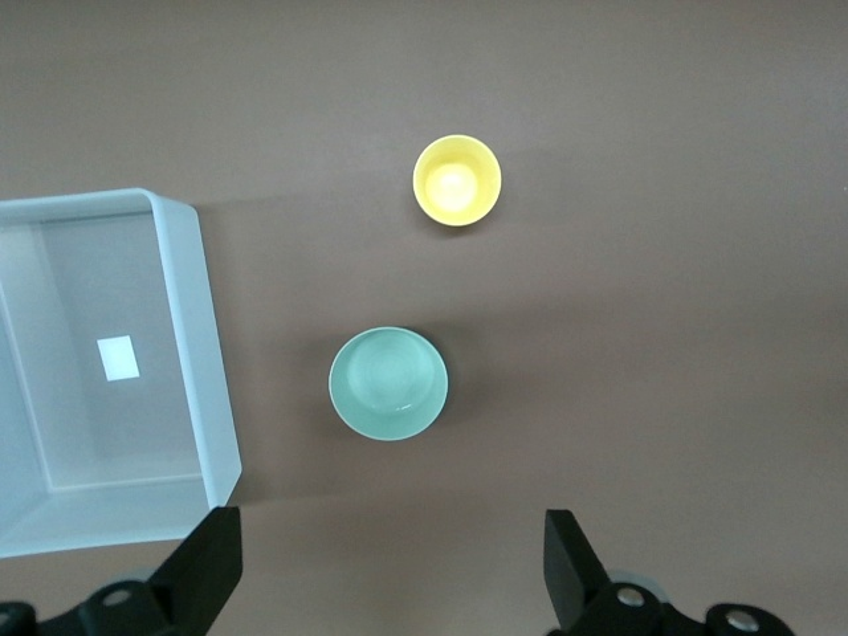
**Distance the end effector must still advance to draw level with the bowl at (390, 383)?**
It's 39.8 cm.

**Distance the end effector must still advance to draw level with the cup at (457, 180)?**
It's 37.7 cm.

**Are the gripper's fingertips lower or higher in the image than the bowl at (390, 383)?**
In the image, the gripper's fingertips appear lower than the bowl at (390, 383).

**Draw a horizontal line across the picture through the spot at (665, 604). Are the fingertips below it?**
No.

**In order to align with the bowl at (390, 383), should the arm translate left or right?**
Looks like left.

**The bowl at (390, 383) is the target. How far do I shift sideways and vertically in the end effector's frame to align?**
Go 3.2 cm to the left and 3.8 cm down.

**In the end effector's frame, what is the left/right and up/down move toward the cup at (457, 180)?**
The in-plane displacement from the gripper axis to the cup at (457, 180) amounts to 4.0 cm to the right and 17.6 cm up.

